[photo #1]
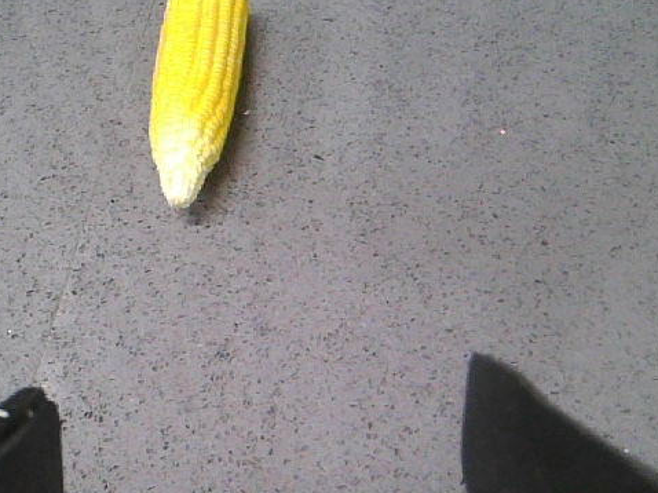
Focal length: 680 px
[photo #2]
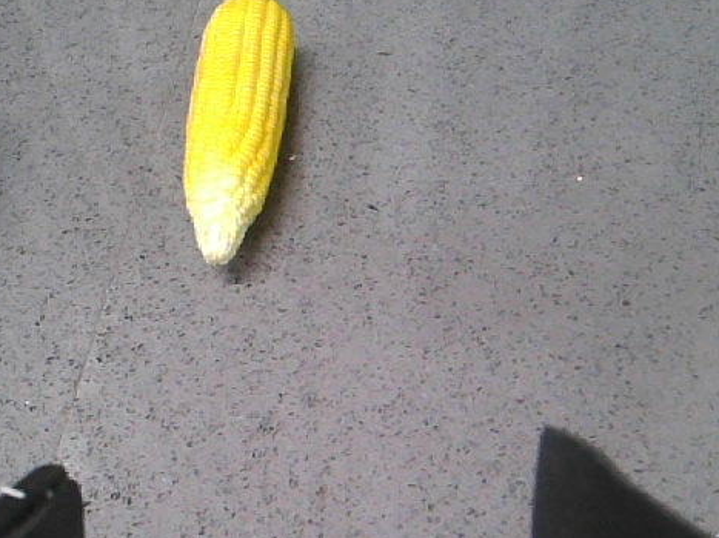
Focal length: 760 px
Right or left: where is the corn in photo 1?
Left
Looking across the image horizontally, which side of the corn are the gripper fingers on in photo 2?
Right
